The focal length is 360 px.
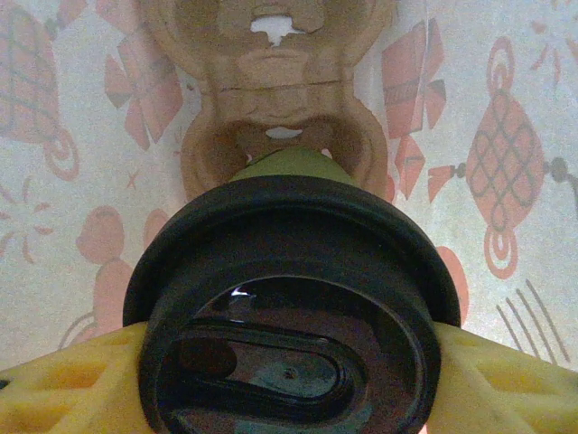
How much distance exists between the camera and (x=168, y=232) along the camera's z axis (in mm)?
82

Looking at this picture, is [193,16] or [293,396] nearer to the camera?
[293,396]

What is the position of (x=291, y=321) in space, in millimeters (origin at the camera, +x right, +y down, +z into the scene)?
(1, 22, 77)

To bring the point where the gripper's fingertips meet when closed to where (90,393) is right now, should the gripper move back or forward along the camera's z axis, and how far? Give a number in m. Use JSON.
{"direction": "back", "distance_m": 0.032}

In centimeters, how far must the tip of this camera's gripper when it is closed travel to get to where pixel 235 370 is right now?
1.7

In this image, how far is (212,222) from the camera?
8.1 cm

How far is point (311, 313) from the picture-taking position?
0.076 meters

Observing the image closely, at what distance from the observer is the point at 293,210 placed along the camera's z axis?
81 millimetres

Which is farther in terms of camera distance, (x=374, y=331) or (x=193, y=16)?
(x=193, y=16)

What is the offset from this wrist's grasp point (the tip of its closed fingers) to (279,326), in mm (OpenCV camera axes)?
(-3, -10, -17)

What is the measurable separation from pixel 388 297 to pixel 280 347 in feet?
0.088

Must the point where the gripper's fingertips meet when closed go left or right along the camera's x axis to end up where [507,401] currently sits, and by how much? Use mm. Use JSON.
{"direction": "right", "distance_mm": 36}

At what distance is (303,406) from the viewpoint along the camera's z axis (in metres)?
0.086

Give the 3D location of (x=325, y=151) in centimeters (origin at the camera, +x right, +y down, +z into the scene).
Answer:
(2.0, -3.3, 18.1)

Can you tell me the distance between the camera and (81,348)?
0.077 meters

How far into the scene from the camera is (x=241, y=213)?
8.0 centimetres

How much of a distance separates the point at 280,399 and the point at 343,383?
1.6cm

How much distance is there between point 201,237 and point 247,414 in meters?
0.044

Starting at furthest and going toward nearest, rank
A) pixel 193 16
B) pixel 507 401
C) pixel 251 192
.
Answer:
1. pixel 193 16
2. pixel 251 192
3. pixel 507 401

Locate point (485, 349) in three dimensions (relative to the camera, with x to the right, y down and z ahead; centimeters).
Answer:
(4.3, 2.9, 7.7)

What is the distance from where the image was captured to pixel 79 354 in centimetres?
7.4

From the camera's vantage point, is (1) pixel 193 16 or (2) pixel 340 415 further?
(1) pixel 193 16

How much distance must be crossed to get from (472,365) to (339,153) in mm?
124

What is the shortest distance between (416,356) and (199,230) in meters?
0.056

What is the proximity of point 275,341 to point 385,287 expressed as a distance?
27mm

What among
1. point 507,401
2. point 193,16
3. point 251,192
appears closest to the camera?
point 507,401

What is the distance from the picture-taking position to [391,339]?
7.7 cm
